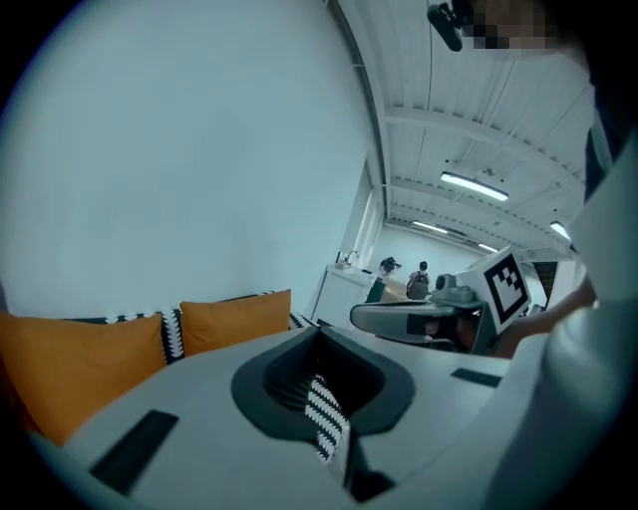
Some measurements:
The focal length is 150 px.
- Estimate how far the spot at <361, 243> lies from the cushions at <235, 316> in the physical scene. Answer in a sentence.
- The actual distance between the cushions at <235, 316> and the spot at <361, 243> is close to 3.18 meters.
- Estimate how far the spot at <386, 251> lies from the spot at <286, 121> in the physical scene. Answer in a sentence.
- The actual distance between the spot at <286, 121> and the spot at <386, 251> is close to 4.64 meters.
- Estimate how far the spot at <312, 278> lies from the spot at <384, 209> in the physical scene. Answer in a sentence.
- The actual distance between the spot at <384, 209> and the spot at <312, 278> is close to 3.68 meters.
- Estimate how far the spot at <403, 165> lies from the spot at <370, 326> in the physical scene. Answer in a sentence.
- The actual distance between the spot at <370, 326> and the spot at <403, 165> is close to 3.16 meters.
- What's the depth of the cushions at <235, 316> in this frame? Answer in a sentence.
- From the lens, the cushions at <235, 316> are about 0.48 meters away.
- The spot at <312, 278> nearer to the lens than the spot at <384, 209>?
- Yes.
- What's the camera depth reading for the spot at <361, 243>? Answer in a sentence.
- The scene depth at the spot at <361, 243> is 3.35 meters.
